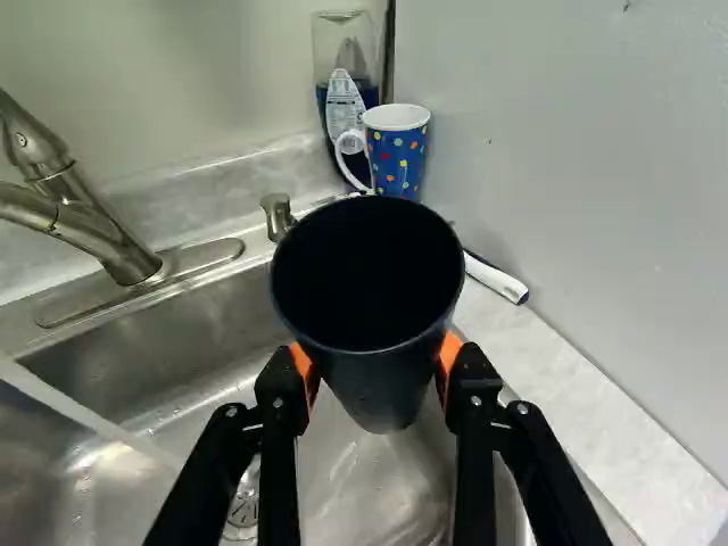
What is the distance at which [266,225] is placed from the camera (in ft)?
1.43

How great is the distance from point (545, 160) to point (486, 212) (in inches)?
3.61

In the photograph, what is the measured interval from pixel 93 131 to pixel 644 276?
1.948 feet

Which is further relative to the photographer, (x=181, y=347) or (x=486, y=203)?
(x=181, y=347)

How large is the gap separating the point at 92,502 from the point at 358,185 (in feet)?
1.95

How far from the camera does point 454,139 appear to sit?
0.33 m

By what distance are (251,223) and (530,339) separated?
43.1 cm

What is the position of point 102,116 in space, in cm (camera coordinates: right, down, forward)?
(-33.0, -20.4, 31.4)

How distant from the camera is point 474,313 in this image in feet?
1.04

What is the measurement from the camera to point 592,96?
194mm

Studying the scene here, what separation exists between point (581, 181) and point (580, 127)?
4.1 cm

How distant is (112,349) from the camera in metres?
0.35

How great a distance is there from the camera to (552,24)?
0.651 feet

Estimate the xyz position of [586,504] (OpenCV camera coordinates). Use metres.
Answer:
(0.066, 0.069, 0.083)

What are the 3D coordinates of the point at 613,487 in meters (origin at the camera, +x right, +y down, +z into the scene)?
(0.192, 0.163, 0.211)

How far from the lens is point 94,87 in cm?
29.3

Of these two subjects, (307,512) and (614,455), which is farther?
(307,512)

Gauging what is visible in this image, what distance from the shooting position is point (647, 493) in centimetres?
20.7

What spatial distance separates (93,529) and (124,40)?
2.017 ft

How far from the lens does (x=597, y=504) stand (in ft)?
0.67

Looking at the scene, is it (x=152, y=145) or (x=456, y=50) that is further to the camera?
(x=152, y=145)

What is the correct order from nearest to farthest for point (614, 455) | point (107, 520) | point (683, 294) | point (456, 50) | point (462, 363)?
1. point (462, 363)
2. point (683, 294)
3. point (614, 455)
4. point (456, 50)
5. point (107, 520)

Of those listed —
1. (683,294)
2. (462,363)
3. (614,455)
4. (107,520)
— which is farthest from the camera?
(107,520)
